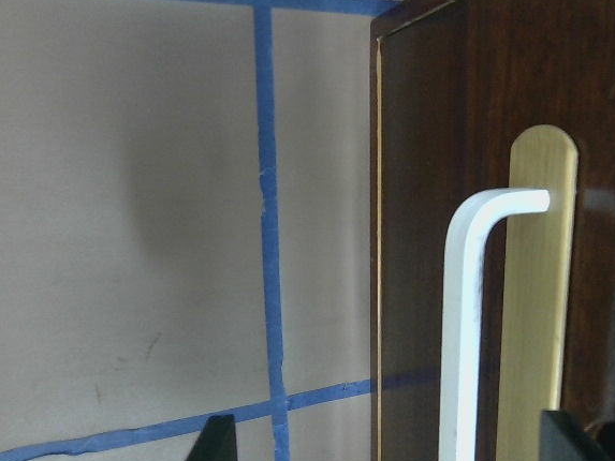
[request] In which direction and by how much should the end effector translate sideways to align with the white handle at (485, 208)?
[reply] Right by 31 millimeters.
